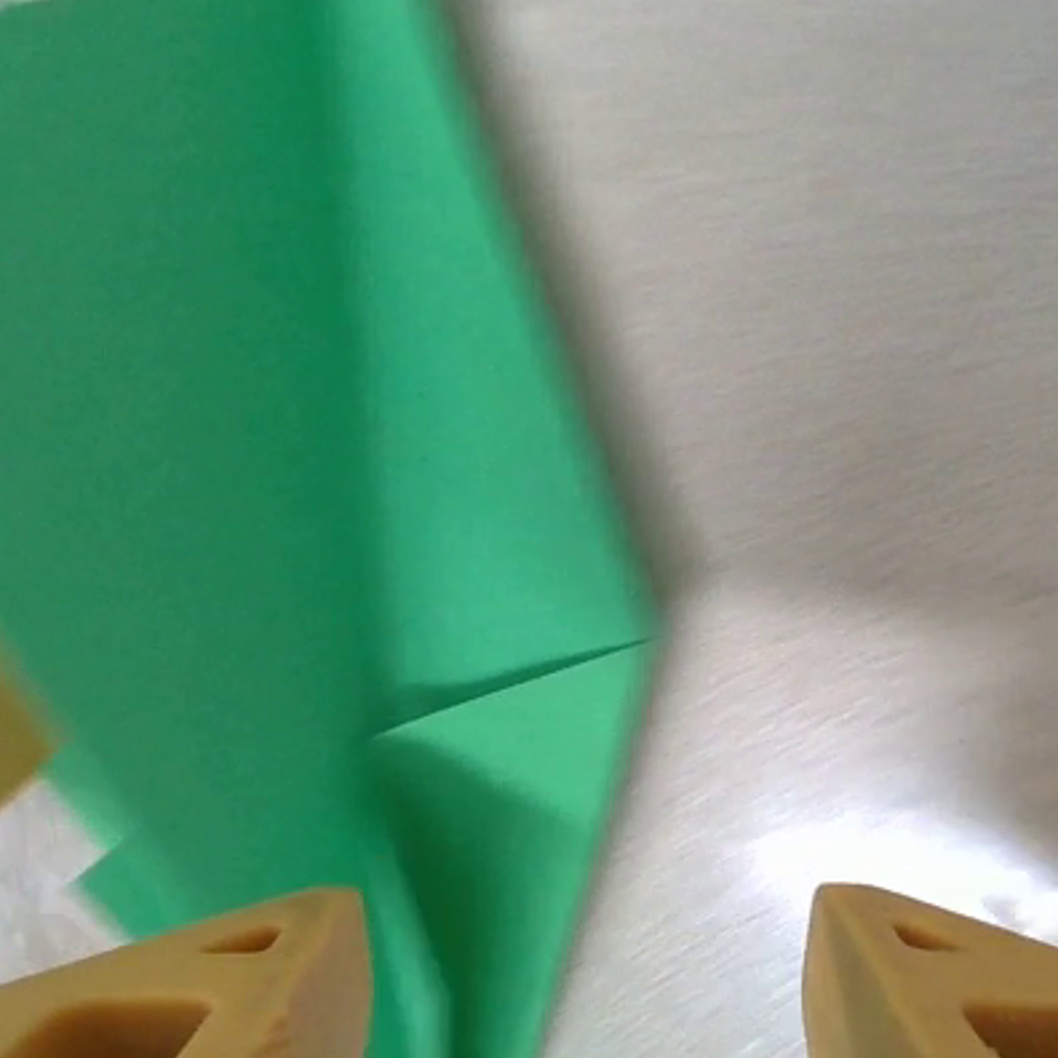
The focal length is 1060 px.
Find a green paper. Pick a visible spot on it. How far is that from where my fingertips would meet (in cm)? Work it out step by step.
Where the fingertips would meet: at (589, 934), depth ≈ 9.4 cm
Green paper: at (145, 265), depth ≈ 11.9 cm
Forward = object depth − fingertip depth = 11.9 − 9.4 = 2.5 cm
Right of the fingertips ≈ -5.0 cm
Down from the fingertips ≈ -6.7 cm
Distance = √(forward² + right² + down²) = √(2.5² + (-5.0)² + (-6.7)²) = 8.7 cm
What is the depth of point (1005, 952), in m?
0.077
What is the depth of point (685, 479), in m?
0.116
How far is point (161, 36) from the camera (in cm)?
11.6
